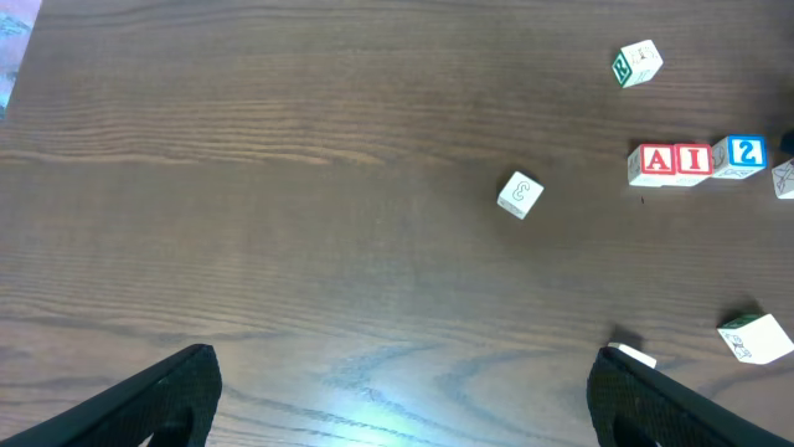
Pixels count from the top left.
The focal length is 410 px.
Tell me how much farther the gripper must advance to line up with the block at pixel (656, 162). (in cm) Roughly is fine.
28
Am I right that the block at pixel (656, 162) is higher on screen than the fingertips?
yes
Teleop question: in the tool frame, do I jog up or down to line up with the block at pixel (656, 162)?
down
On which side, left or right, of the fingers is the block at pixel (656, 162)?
right
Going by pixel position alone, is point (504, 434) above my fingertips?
no
